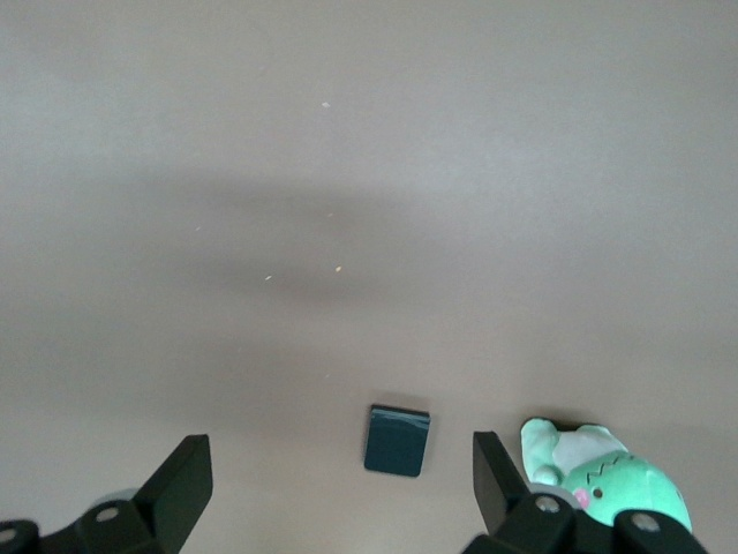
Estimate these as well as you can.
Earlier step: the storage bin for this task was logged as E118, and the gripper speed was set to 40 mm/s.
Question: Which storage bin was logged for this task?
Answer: The storage bin was logged as E118.

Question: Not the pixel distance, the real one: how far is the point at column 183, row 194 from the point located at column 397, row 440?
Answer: My estimate is 38.2 cm.

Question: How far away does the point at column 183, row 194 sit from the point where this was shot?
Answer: Approximately 50.5 cm.

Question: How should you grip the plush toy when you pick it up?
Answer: Close the fingers gently around its body, since it is soft and will squash easily.

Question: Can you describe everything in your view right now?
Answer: I'm looking at a plain, pale greyish surface with a few tiny specks scattered on it. A small dark square object lies near the lower middle, and a mint-green plush toy is at the lower right, partly hidden by one of my gripper's fingers. My two black gripper fingers reach in from the bottom of the view.

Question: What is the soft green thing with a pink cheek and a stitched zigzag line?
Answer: A plush toy

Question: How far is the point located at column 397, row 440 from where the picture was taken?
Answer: About 54.0 cm.

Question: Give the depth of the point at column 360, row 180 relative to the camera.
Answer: Roughly 48.8 cm.

